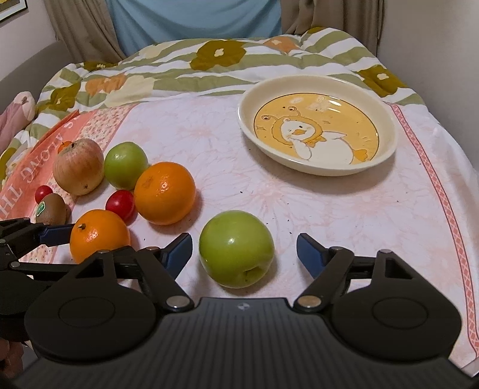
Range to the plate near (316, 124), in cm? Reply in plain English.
Measured from the camera, the plate near (316, 124) is 26.6 cm away.
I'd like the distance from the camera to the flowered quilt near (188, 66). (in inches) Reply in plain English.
The flowered quilt near (188, 66) appears at a camera distance of 33.5 in.
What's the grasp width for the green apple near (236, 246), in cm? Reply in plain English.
In reality, the green apple near (236, 246) is 5.3 cm wide.
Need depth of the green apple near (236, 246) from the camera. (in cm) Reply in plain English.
The camera sees the green apple near (236, 246) at a depth of 13.3 cm.
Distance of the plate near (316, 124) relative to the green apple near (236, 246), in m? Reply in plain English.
The 3D distance between the green apple near (236, 246) and the plate near (316, 124) comes to 0.200 m.
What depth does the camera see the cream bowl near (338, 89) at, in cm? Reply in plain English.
In camera coordinates, the cream bowl near (338, 89) has a depth of 29.3 cm.
